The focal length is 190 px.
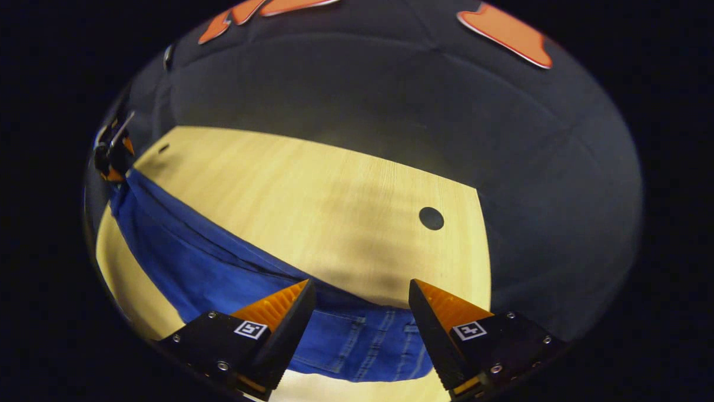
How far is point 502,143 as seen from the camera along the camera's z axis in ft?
0.789

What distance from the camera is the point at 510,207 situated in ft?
1.104

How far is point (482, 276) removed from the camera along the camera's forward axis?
0.252 meters

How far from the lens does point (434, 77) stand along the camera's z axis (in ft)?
0.615

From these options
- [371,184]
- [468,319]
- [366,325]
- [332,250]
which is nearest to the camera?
[468,319]

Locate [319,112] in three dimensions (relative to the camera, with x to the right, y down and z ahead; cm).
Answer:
(-6.9, -18.5, 31.1)

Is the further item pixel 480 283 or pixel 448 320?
pixel 480 283

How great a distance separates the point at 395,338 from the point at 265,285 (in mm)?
177

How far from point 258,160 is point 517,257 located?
26.80 inches

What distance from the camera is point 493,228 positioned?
0.380m

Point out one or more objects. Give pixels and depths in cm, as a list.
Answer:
- waist [364,343]: 16.1 cm

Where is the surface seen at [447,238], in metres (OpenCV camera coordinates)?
(0.158, 0.073, 0.295)

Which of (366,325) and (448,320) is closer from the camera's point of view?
(448,320)

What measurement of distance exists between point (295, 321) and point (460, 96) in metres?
0.333

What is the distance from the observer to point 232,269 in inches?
7.74

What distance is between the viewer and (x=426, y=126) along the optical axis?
27.7 cm

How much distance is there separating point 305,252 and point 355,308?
106 millimetres

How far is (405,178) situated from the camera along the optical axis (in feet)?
1.233
